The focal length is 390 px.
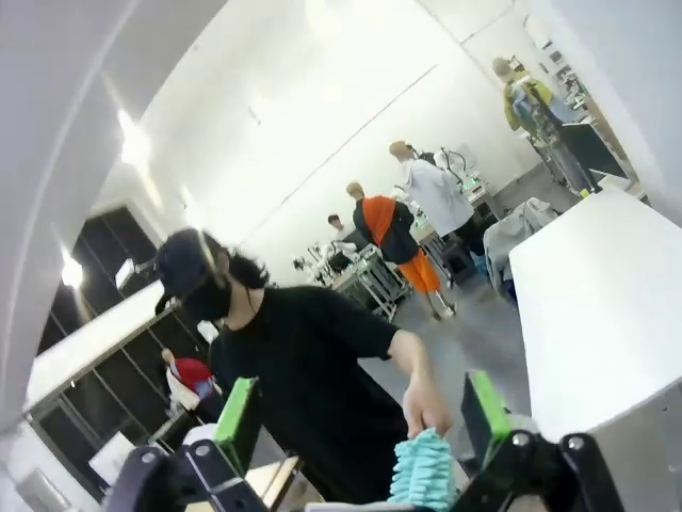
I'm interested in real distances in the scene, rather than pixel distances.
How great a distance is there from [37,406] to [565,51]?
287.29 inches

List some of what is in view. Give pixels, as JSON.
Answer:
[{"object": "teal duster", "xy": [426, 469]}]

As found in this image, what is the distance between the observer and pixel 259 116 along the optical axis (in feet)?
20.371

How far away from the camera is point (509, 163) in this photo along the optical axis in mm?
5887

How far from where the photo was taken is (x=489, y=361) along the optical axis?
2.555 metres

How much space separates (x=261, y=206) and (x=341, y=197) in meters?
1.457

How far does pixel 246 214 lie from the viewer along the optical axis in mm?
6797

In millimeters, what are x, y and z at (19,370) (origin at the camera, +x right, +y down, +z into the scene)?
(-3721, 1203, 3172)

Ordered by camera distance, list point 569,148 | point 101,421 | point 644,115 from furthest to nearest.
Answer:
point 101,421 > point 569,148 > point 644,115

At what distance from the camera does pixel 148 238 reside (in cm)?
756.5

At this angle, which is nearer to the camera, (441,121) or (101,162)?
(101,162)

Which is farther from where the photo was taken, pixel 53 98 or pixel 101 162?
pixel 101 162

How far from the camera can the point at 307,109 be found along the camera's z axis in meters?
6.085

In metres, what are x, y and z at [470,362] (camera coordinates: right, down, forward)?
(0.977, 0.724, 2.736)

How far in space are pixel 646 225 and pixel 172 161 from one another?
24.173ft

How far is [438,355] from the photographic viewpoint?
3207mm

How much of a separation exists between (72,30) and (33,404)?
556.8 centimetres

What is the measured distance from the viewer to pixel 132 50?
5.682 feet
